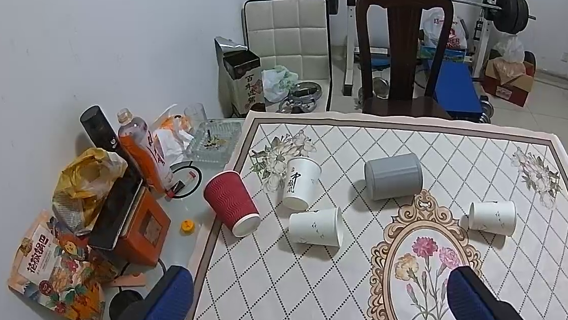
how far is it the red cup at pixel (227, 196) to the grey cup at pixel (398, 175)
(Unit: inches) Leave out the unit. 12.8
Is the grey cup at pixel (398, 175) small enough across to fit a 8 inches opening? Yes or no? yes
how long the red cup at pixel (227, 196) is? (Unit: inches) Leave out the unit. 5.0
